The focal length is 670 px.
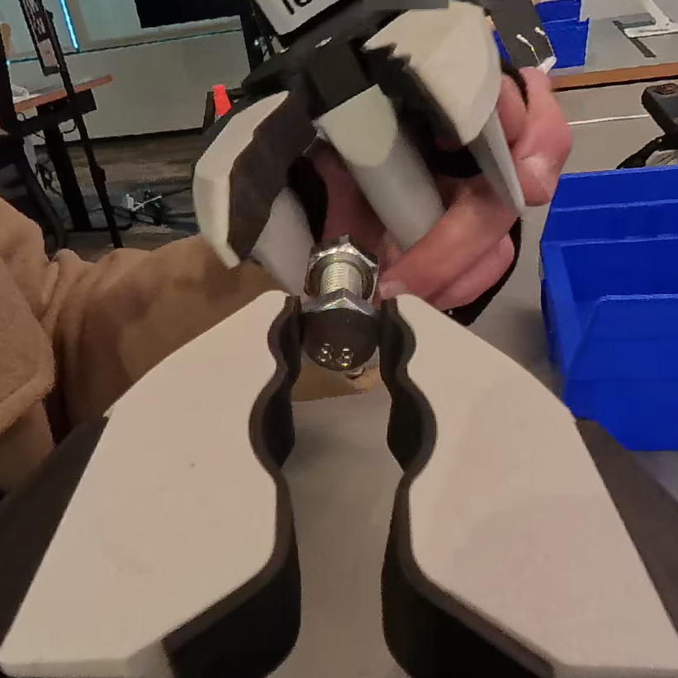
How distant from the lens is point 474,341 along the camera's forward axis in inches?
4.41

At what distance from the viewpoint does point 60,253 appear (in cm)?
43.0

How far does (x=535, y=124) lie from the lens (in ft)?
0.723

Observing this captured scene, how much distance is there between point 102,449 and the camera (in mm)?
89

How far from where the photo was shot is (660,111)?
81.1 centimetres

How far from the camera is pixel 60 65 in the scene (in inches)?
79.65

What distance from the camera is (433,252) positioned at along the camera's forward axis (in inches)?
9.24

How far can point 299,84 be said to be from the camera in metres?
0.227
